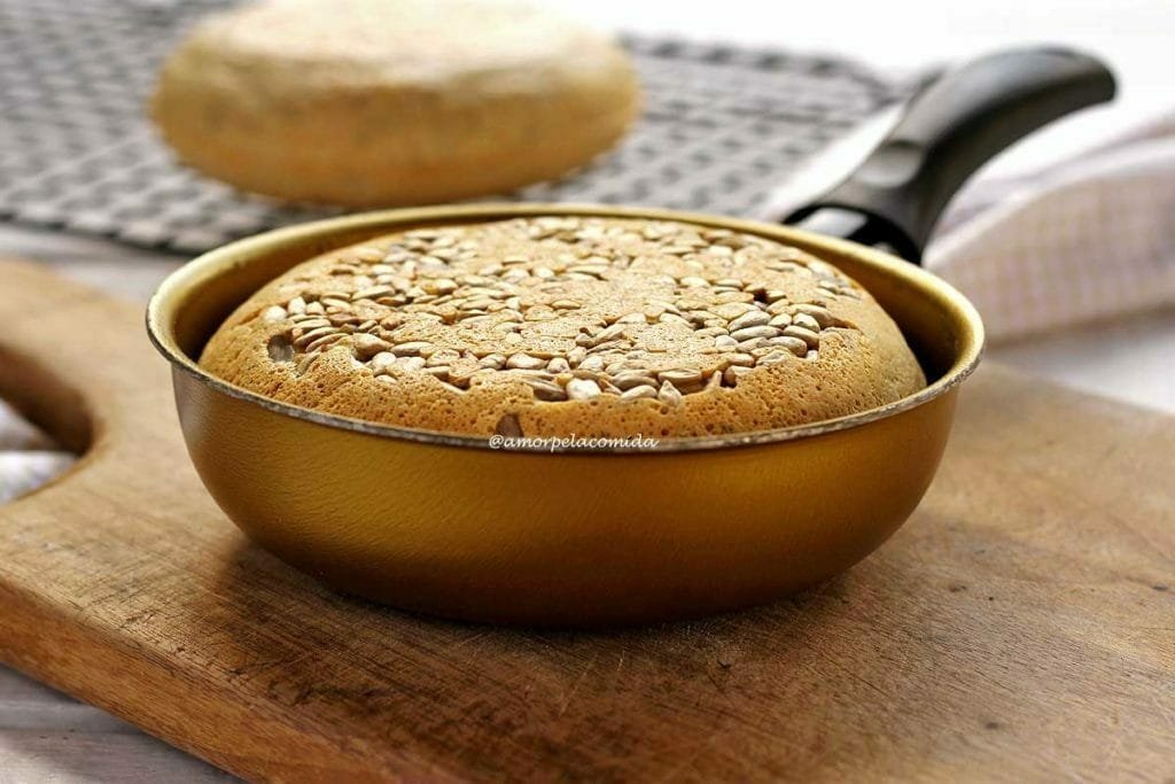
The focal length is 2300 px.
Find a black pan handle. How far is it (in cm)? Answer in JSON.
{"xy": [952, 144], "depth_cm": 63.6}
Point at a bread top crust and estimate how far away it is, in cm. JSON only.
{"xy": [566, 334], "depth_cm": 49.6}
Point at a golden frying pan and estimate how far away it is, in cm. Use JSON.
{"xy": [620, 501], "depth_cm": 45.6}
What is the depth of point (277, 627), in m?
0.499
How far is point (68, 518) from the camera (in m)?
0.548
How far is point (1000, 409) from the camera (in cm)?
61.9
